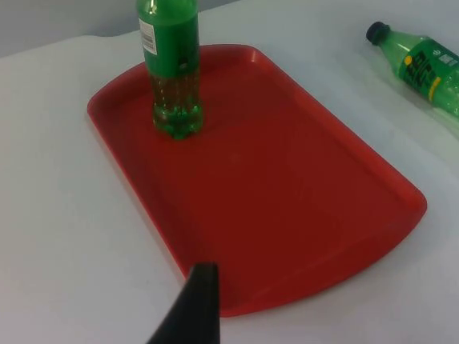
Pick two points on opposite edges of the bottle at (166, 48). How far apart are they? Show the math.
Real span ≈ 5.7 cm
Endpoints: (143, 50), (198, 47)
Apparent span = √((198 - 143)² + (50 - 47)²) = 55 px
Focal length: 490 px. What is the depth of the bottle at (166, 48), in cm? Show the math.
Distance = focal length × real span / apparent span = 490 × 5.7 / 55 = 50.8 cm
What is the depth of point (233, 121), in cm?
61.4
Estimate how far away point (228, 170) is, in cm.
55.5
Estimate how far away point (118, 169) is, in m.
0.561
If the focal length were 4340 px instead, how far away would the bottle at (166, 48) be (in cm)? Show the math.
Distance = focal length × real span / apparent span = 4340 × 5.7 / 55 = 449.8 cm
